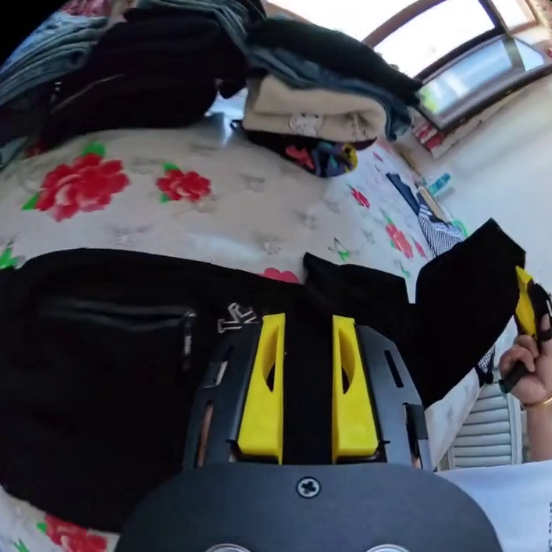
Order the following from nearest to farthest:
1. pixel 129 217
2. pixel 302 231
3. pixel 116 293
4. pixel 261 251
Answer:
pixel 116 293
pixel 129 217
pixel 261 251
pixel 302 231

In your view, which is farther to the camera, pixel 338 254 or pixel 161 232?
pixel 338 254

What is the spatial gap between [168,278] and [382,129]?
0.62 m

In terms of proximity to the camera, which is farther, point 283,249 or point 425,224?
point 425,224

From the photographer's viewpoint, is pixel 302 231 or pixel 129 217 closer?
pixel 129 217

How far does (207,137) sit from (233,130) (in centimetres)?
11.3

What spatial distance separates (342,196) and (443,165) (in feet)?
7.61

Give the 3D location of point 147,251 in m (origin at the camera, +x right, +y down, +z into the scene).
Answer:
(-0.200, -0.045, 0.317)

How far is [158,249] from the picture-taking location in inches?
12.91

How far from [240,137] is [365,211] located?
1.623ft

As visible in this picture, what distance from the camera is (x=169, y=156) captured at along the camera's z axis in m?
0.44

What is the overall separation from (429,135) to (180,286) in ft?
9.84

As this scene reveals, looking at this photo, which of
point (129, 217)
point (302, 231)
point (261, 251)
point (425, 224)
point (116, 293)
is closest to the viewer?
point (116, 293)

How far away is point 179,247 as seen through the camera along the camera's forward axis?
34.6 cm

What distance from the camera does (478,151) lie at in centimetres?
154.1

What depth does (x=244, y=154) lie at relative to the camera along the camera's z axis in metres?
0.57

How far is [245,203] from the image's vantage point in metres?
0.47

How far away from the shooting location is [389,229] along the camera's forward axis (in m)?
0.82

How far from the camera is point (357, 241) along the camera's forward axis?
61.8 centimetres

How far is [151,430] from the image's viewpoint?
18.9 centimetres

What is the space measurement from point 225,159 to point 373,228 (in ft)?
1.73

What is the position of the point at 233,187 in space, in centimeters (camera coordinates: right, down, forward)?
(-9.7, -19.7, 47.8)

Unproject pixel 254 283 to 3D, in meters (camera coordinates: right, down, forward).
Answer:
(-0.035, 0.011, 0.349)
